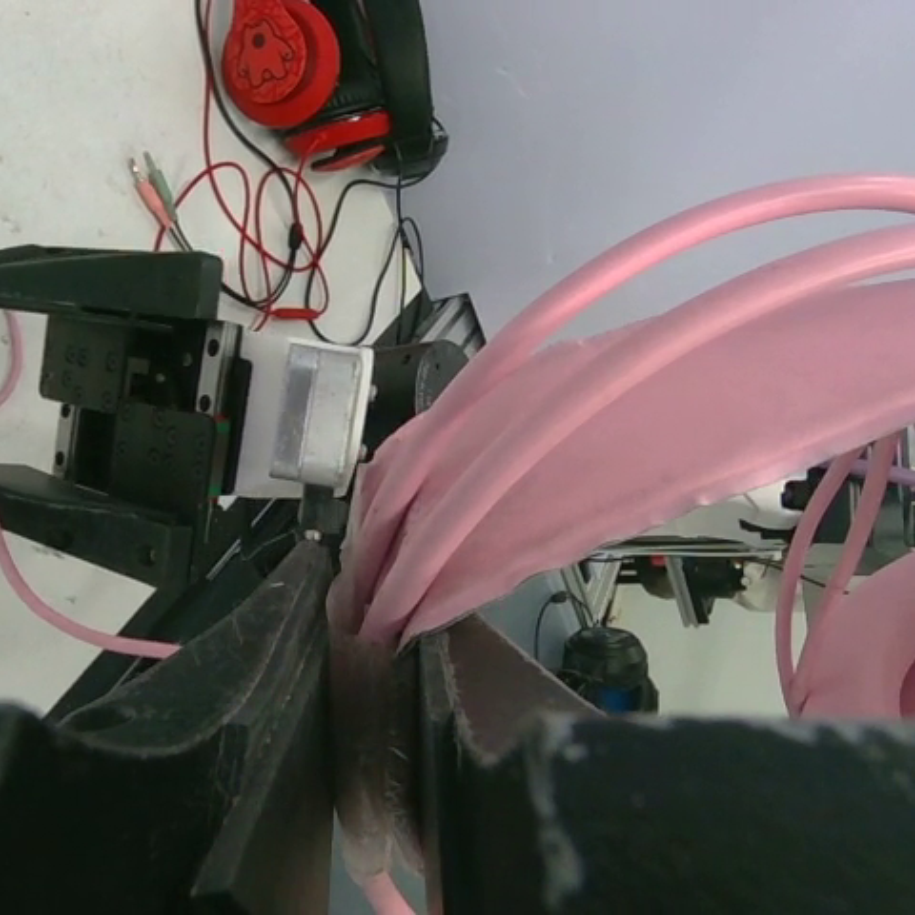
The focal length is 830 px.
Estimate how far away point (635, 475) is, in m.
0.101
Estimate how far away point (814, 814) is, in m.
0.031
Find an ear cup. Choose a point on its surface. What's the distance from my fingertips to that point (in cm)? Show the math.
Where the fingertips would meet: at (374, 561), depth ≈ 14.9 cm
Ear cup: at (281, 48), depth ≈ 55.2 cm
Forward = object depth - fingertip depth = 55.2 - 14.9 = 40.3 cm
Right of the fingertips ≈ -7.7 cm
Down from the fingertips ≈ -29.9 cm
Straight-line distance = √(forward² + right² + down²) = √(40.3² + (-7.7)² + (-29.9)²) = 50.8 cm
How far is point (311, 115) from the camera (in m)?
0.586
